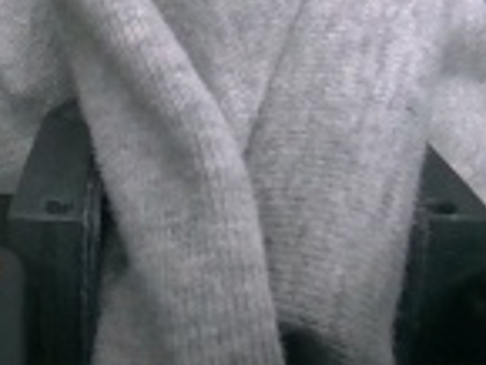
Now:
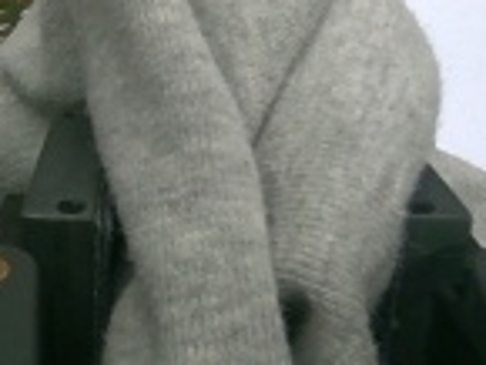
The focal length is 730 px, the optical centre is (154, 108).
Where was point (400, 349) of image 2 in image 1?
on the gripper
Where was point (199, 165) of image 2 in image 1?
moved
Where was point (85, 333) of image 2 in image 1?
on the gripper
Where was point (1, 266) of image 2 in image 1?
on the gripper
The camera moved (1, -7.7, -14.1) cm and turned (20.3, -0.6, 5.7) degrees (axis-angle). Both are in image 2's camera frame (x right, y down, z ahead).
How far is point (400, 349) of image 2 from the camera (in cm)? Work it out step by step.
Match in image 1: it moves with the camera, so can't triangulate
Depth by eye ≈ 8.0 cm
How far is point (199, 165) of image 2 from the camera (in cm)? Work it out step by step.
Match in image 1: it moved, so can't triangulate
Depth by eye ≈ 7.8 cm
